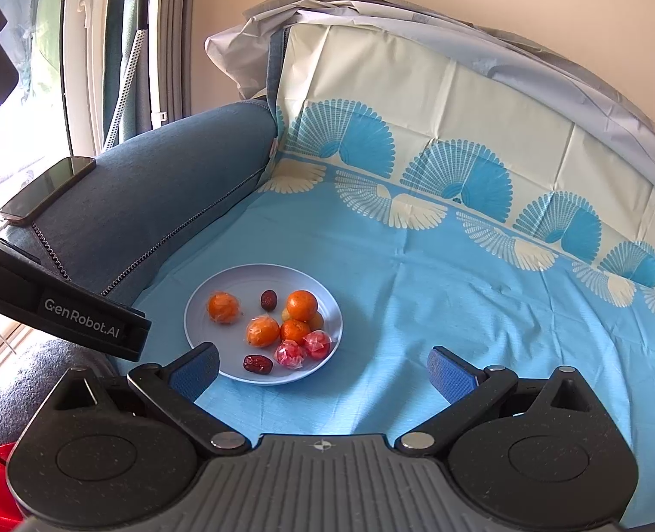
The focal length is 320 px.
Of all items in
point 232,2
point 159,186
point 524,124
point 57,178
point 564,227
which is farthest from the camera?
point 232,2

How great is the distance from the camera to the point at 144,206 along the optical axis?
0.39 meters

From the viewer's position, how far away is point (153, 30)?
587 millimetres

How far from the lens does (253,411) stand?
311 mm

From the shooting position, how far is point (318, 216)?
62.8 centimetres

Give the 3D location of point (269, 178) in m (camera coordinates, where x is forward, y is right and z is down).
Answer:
(0.736, -0.137, -0.207)

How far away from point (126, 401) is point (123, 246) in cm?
36.2

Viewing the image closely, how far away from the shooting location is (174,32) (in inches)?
29.41

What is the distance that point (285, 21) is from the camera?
2.027ft

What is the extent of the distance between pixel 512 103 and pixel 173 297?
760 mm

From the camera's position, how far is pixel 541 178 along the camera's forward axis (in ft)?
2.02

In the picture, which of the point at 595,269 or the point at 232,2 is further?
the point at 232,2

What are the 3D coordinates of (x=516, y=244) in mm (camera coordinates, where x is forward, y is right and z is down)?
(647, 432, -50)

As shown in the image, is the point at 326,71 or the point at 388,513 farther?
the point at 326,71

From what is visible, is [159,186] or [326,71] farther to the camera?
[326,71]

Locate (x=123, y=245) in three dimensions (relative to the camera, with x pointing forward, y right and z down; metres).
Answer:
(0.362, -0.267, -0.028)

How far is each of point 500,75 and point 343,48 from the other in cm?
36.0

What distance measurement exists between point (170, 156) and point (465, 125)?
600 millimetres

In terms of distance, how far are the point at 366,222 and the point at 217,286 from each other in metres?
0.33

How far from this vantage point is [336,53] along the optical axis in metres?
0.63

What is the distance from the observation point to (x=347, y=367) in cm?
37.2

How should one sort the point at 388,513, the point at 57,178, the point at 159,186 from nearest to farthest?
the point at 388,513
the point at 57,178
the point at 159,186

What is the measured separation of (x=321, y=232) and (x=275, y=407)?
1.136ft
